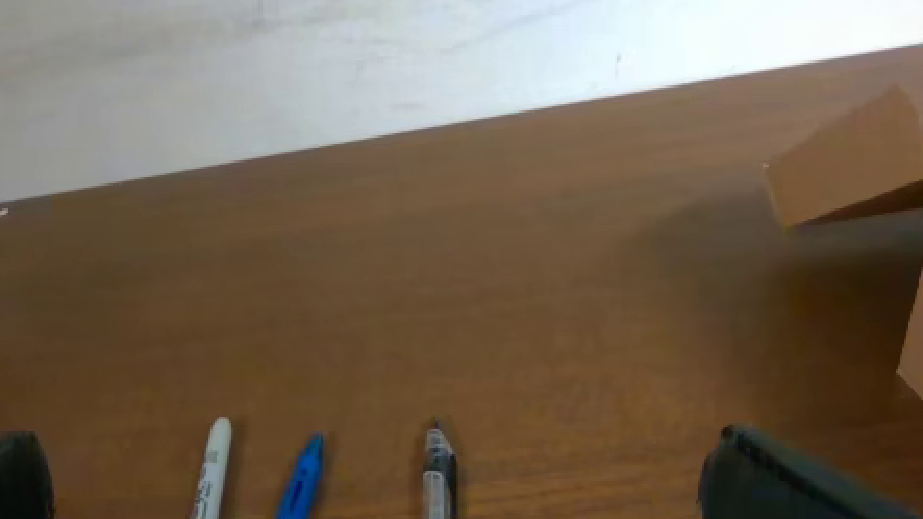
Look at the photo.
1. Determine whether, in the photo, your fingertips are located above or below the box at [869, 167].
In the photo, the fingertips are below the box at [869, 167].
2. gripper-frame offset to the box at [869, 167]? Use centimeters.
In the end effector's own frame, reaching the box at [869, 167] takes a move of 20.8 cm to the right, 3.3 cm down and 20.0 cm forward.
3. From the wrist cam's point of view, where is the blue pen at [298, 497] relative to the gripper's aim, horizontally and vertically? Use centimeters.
Correction is 3.7 cm to the left and 15.7 cm down.
